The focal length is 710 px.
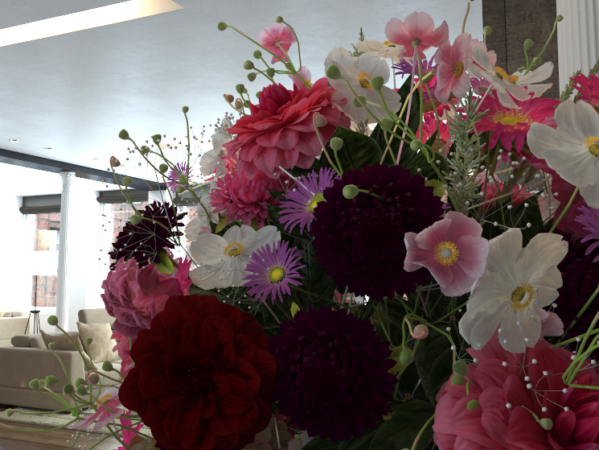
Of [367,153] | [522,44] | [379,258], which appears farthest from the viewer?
[522,44]

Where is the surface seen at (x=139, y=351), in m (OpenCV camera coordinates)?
(-0.09, 0.07, 0.41)

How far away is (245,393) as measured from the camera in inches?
15.6

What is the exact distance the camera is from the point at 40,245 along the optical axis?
14.3 m

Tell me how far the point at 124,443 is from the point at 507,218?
334mm

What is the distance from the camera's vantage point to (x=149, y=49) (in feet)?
17.3

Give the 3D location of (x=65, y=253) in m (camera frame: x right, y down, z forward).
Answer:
(-3.49, 0.42, 10.48)

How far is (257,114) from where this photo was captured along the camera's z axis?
1.62ft

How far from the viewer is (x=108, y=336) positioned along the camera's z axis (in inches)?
308

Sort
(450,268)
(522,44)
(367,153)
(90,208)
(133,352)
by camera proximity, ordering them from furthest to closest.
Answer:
(90,208), (522,44), (367,153), (133,352), (450,268)

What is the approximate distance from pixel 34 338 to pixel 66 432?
59.9 inches

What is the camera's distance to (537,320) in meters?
0.38

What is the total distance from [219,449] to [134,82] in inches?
240

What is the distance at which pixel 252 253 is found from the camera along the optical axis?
458 millimetres

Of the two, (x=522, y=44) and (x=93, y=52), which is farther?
(x=93, y=52)

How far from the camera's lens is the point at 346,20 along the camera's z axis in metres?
4.75

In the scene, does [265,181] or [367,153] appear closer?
[367,153]

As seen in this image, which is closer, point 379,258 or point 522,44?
point 379,258

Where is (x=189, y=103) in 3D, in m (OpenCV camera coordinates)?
(-1.08, -1.19, 6.92)

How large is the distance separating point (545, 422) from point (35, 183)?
13.2 metres

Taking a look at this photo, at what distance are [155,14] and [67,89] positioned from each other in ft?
7.05

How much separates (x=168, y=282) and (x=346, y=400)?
7.1 inches

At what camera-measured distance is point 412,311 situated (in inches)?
22.6
